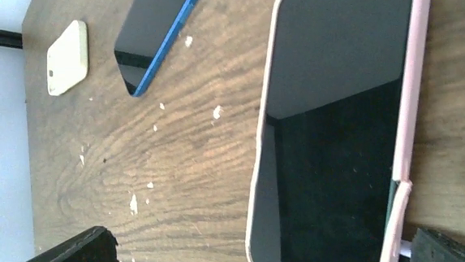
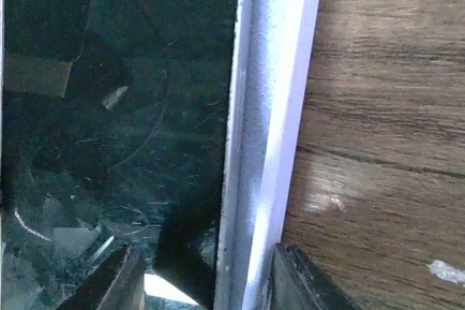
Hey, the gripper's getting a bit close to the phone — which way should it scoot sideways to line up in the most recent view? left
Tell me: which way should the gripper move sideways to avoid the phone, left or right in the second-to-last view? left
